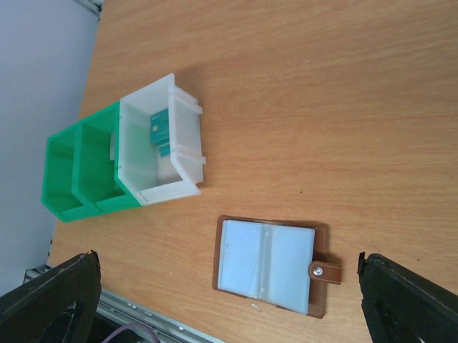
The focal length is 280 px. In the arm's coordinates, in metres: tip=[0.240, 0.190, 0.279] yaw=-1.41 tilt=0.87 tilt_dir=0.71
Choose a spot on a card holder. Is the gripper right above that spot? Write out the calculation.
Card holder: at (323, 273)
Spot straight below the gripper: (355, 251)
Offset right in the image ≈ -0.032 m
Offset up in the image ≈ -0.024 m
Image right, in the arm's axes = (cos(yaw), sin(yaw)) = (cos(-1.41), sin(-1.41)) = (0.160, -0.987)
Image up, in the arm's axes = (-sin(yaw), cos(yaw)) = (0.987, 0.160)
Move = offset right × image right + offset up × image up = -0.032 × (0.160, -0.987) + (-0.024) × (0.987, 0.160) = (-0.029, 0.028) m
Goal = tip + move = (0.240, 0.190) + (-0.029, 0.028) = (0.211, 0.218) m
Distance to move = √((-0.029)² + 0.028²) = 0.040 m
Lined up (within 0.02 m)? 0.040 ≥ 0.02, so no
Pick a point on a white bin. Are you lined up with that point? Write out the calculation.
White bin: at (154, 179)
Spot straight below the gripper: (355, 251)
Offset right in the image ≈ -0.315 m
Offset up in the image ≈ 0.119 m
Image right, in the arm's axes = (cos(yaw), sin(yaw)) = (cos(-1.41), sin(-1.41)) = (0.160, -0.987)
Image up, in the arm's axes = (-sin(yaw), cos(yaw)) = (0.987, 0.160)
Move = offset right × image right + offset up × image up = -0.315 × (0.160, -0.987) + 0.119 × (0.987, 0.160) = (0.067, 0.330) m
Goal = tip + move = (0.240, 0.190) + (0.067, 0.330) = (0.307, 0.520) m
Distance to move = √(0.067² + 0.330²) = 0.337 m
Lined up (within 0.02 m)? 0.337 ≥ 0.02, so no
